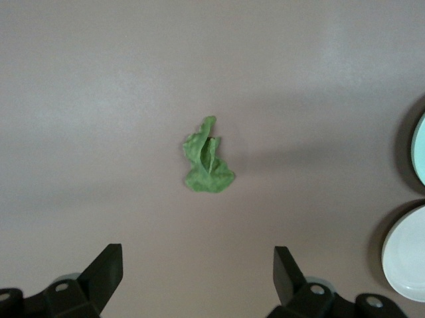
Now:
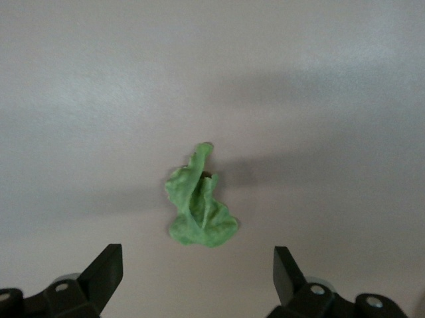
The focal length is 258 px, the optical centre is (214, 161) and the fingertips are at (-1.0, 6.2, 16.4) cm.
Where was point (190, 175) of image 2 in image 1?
[200, 136]
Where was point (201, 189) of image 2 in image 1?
[208, 147]
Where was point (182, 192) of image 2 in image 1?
[195, 148]
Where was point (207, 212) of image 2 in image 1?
[212, 163]
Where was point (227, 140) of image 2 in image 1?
[226, 114]
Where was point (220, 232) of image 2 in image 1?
[221, 178]
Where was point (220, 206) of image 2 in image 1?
[221, 162]
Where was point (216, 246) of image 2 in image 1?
[218, 191]
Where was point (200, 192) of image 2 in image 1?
[207, 149]
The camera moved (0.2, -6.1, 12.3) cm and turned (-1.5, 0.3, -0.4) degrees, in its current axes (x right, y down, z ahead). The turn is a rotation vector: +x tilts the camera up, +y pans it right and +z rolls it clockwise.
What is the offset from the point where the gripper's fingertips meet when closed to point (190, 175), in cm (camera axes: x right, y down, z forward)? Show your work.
In image 1: (200, 136)
Lens distortion: small
Corrected for the turn = (200, 136) rotated by (1.5, -0.3, 0.4) degrees = (199, 129)
Shift in y = 129 − 175 = -46 px
Pixels from centre = 129 − 161 = -32 px
Depth = (focal length × move down − pixels from centre × move ahead) ÷ shift = (258 × (-6.1) − (-32) × 12.3) ÷ (-46) = (-1573.8 − (-393.6)) ÷ (-46) = -1180.2 ÷ (-46) = 25.7 cm
Right of the camera = (x − centre x) × depth ÷ focal length = (190 − 214) × 25.7 ÷ 258 = -2.4 cm
Down from the camera = (y − centre y) × depth ÷ focal length = (175 − 161) × 25.7 ÷ 258 = 1.4 cm
From the fingertips = (right, down, depth) − fingertips = (-2.4, 1.4, 25.7) − (-1.0, 6.2, 16.4) = (-1.4, -4.8, 9.3) cm
Would closing now pinch that exact spot? no
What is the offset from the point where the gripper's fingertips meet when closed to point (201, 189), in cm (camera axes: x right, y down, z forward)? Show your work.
In image 1: (208, 147)
Lens distortion: small
Corrected for the turn = (208, 147) rotated by (1.5, -0.3, 0.4) degrees = (207, 140)
Shift in y = 140 − 189 = -49 px
Pixels from centre = 140 − 161 = -21 px
Depth = (focal length × move down − pixels from centre × move ahead) ÷ shift = (258 × (-6.1) − (-21) × 12.3) ÷ (-49) = (-1573.8 − (-258.3)) ÷ (-49) = -1315.5 ÷ (-49) = 26.8 cm
Right of the camera = (x − centre x) × depth ÷ focal length = (201 − 214) × 26.8 ÷ 258 = -1.4 cm
Down from the camera = (y − centre y) × depth ÷ focal length = (189 − 161) × 26.8 ÷ 258 = 2.9 cm
From the fingertips = (right, down, depth) − fingertips = (-1.4, 2.9, 26.8) − (-1.0, 6.2, 16.4) = (-0.4, -3.3, 10.4) cm
Would closing now pinch that exact spot? no
